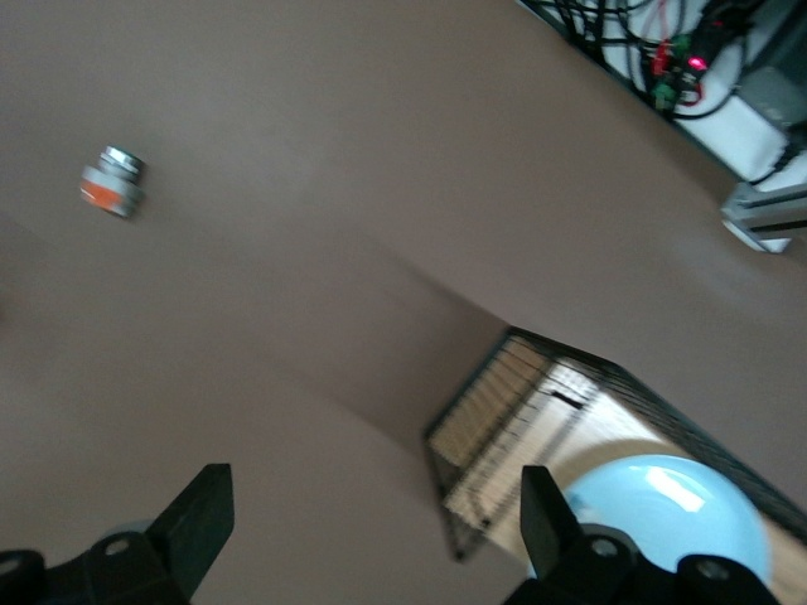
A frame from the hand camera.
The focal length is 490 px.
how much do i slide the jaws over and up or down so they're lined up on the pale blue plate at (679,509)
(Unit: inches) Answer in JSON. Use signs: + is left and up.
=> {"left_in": -8.9, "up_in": -4.6}
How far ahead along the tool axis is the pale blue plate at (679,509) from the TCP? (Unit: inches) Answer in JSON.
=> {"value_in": 8.4}
